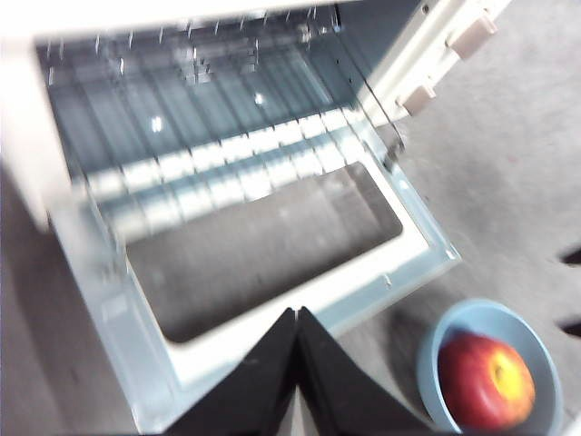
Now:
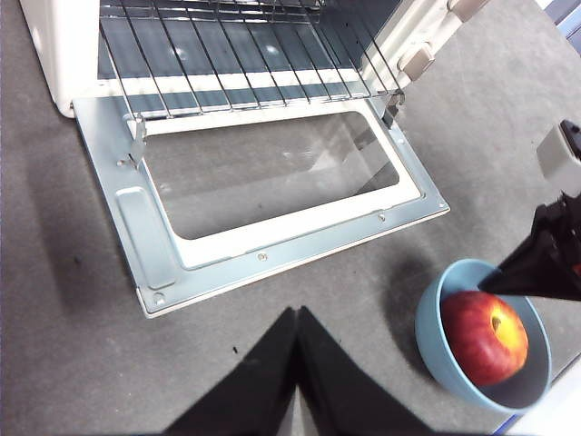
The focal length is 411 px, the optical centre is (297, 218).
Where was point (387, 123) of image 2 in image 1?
[388, 167]
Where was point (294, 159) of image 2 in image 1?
[292, 216]
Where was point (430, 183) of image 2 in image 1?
[437, 233]
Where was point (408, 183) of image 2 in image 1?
[414, 234]
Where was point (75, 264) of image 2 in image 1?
[73, 381]
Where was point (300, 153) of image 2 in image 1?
[297, 207]
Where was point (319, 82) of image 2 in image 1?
[311, 133]
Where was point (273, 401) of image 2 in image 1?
on the gripper
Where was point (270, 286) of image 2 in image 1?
hidden
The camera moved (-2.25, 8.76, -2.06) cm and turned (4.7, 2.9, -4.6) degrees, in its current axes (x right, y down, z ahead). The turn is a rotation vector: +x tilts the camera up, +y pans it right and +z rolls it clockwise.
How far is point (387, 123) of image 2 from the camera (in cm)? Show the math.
Same point in image 1: (388, 167)
Lens distortion: small
With the camera's turn undone = (388, 167) rotated by (-4.7, -2.9, 4.6) degrees = (368, 208)
Parallax in y = 208 - 123 = 85 px
Pixels from centre = 208 - 218 = -10 px
Depth = (focal length × move down - pixels from centre × move ahead) / parallax = (411 × 8.76 - (-10) × (-2.06)) / 85 = (3600.36 - 20.6) / 85 = 3579.76 / 85 = 42.1 cm
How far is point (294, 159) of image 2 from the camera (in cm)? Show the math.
Same point in image 1: (292, 216)
Lens distortion: small
With the camera's turn undone = (292, 216) rotated by (-4.7, -2.9, 4.6) degrees = (270, 249)
Parallax in y = 249 - 159 = 90 px
Pixels from centre = 249 - 218 = 31 px
Depth = (focal length × move down - pixels from centre × move ahead) / parallax = (411 × 8.76 - 31 × (-2.06)) / 90 = (3600.36 - (-63.86)) / 90 = 3664.22 / 90 = 40.7 cm
